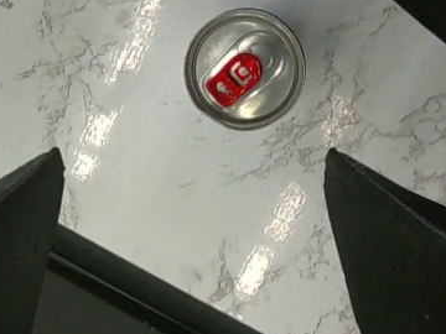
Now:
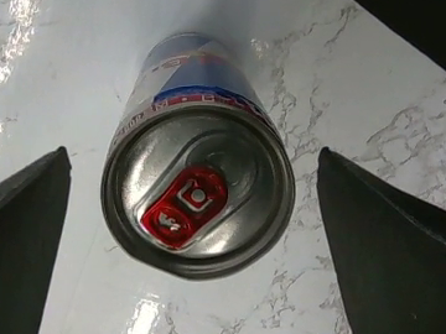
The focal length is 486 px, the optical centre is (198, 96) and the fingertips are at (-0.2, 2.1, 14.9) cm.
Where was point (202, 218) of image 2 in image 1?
[244, 88]
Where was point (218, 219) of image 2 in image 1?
[254, 91]
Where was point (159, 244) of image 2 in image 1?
[214, 103]
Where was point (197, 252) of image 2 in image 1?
[238, 114]
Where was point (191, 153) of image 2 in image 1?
[244, 43]
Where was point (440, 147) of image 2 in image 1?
out of view
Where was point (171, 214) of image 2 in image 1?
[225, 82]
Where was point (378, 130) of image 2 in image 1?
[411, 111]
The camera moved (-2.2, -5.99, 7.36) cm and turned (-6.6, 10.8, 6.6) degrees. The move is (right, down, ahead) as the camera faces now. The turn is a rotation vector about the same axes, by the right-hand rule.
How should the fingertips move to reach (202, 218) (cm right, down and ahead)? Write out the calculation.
Match in image 1: (244, 88)
Lens distortion: small
Corrected for the turn = (244, 88) rotated by (6.6, -10.8, -6.6) degrees = (148, 32)
Shift in y = 32 - 218 = -186 px
Pixels from centre = 32 - 96 = -64 px
Depth = (focal length * move down - pixels from centre * move ahead) / shift = (486 * (-5.99) - (-64) * 7.36) / (-186) = (-2911.14 - (-471.04)) / (-186) = -2440.1 / (-186) = 13.1 cm
Right of the camera = (x - centre x) * depth / focal length = (202 - 198) * 13.1 / 486 = 0.1 cm
Down from the camera = (y - centre y) * depth / focal length = (218 - 96) * 13.1 / 486 = 3.3 cm
Offset = (right, down, depth) - fingertips = (0.1, 3.3, 13.1) - (-0.2, 2.1, 14.9) = (0.3, 1.2, -1.8) cm
Would closing now pinch that exact spot? yes
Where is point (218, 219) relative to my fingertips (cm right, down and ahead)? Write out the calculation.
Match in image 1: (254, 91)
Lens distortion: small
Corrected for the turn = (254, 91) rotated by (6.6, -10.8, -6.6) degrees = (158, 34)
Shift in y = 34 - 219 = -185 px
Pixels from centre = 34 - 96 = -62 px
Depth = (focal length * move down - pixels from centre * move ahead) / shift = (486 * (-5.99) - (-62) * 7.36) / (-185) = (-2911.14 - (-456.32)) / (-185) = -2454.82 / (-185) = 13.3 cm
Right of the camera = (x - centre x) * depth / focal length = (218 - 198) * 13.3 / 486 = 0.5 cm
Down from the camera = (y - centre y) * depth / focal length = (219 - 96) * 13.3 / 486 = 3.4 cm
Offset = (right, down, depth) - fingertips = (0.5, 3.4, 13.3) - (-0.2, 2.1, 14.9) = (0.7, 1.3, -1.6) cm
Would closing now pinch that exact spot? yes
